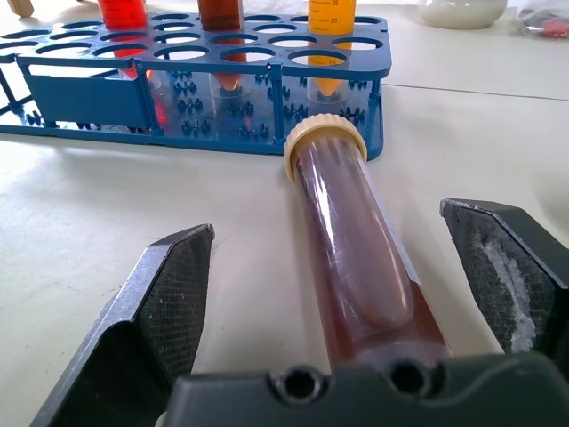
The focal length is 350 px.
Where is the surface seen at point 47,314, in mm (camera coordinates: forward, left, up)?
(112, 75, -33)

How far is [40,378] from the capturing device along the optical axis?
95 mm

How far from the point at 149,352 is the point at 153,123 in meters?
0.155

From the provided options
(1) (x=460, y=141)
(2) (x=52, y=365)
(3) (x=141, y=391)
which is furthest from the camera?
(1) (x=460, y=141)

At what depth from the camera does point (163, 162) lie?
0.182 m

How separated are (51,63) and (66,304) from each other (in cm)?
14.0

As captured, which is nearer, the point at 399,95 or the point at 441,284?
the point at 441,284

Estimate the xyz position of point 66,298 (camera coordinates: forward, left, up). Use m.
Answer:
(0.117, 0.072, -0.029)

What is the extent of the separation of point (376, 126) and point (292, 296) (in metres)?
0.117

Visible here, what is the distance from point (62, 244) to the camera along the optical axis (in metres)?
0.136

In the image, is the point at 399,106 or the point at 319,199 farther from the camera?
the point at 399,106

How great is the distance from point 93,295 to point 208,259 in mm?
48

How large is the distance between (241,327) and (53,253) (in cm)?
8.1

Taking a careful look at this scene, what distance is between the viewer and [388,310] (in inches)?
3.37

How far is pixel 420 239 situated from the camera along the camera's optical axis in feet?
0.429

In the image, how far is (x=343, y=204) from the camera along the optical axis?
11.0 cm

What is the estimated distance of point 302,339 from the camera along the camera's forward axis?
4.12 inches

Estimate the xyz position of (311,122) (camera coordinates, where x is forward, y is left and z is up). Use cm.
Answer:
(14.5, -1.3, 3.8)

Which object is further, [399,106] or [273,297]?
[399,106]

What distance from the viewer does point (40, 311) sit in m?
0.113

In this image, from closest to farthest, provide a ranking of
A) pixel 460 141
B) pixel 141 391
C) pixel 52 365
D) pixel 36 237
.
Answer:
pixel 141 391
pixel 52 365
pixel 36 237
pixel 460 141

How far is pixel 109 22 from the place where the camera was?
24.5 centimetres

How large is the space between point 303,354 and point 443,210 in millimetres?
60
